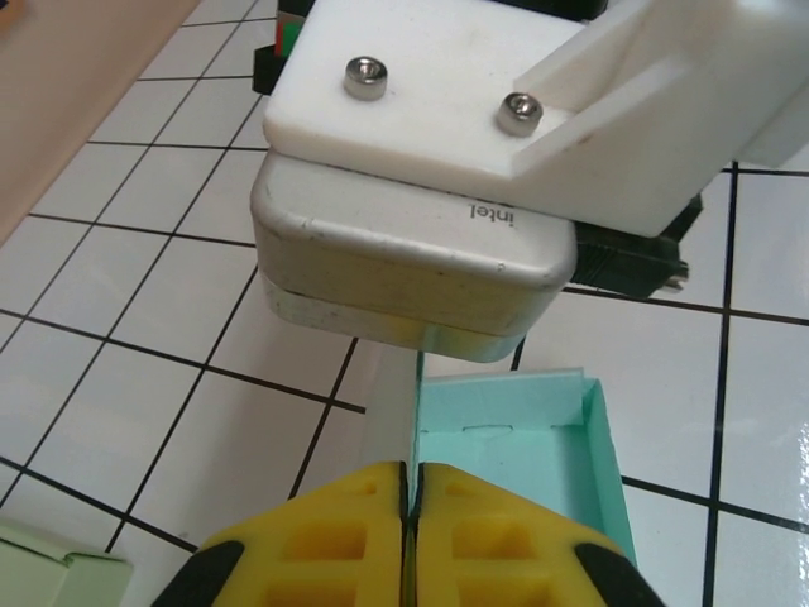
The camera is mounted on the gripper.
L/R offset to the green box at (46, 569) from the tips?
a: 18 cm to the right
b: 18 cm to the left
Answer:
b
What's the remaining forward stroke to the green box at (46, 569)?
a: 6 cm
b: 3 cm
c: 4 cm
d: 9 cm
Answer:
d
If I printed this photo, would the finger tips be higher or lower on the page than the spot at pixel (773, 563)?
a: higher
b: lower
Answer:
a
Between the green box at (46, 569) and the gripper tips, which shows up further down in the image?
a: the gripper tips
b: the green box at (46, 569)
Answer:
b
